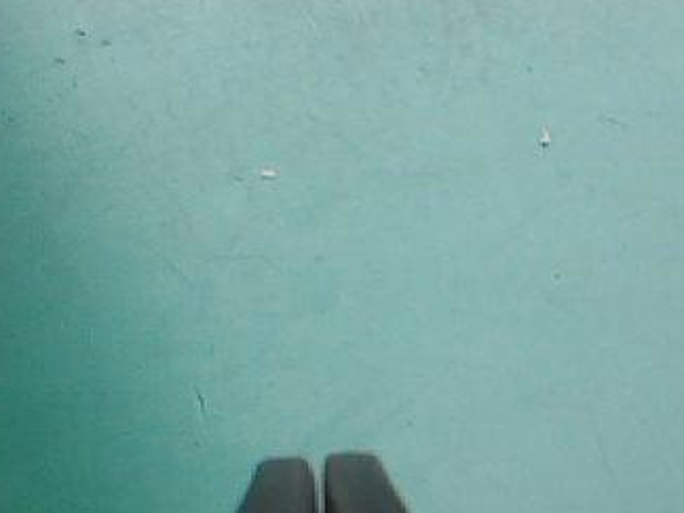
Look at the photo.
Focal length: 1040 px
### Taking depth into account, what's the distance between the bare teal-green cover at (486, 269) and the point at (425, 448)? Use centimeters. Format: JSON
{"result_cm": 5.6}

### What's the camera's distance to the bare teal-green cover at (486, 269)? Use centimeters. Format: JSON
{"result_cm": 29.4}

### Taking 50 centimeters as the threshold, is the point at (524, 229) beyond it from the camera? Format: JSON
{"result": false}

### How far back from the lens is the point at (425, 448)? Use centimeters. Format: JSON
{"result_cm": 26.8}

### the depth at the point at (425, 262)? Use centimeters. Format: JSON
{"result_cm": 29.7}

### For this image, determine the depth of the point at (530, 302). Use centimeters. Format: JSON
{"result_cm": 28.8}

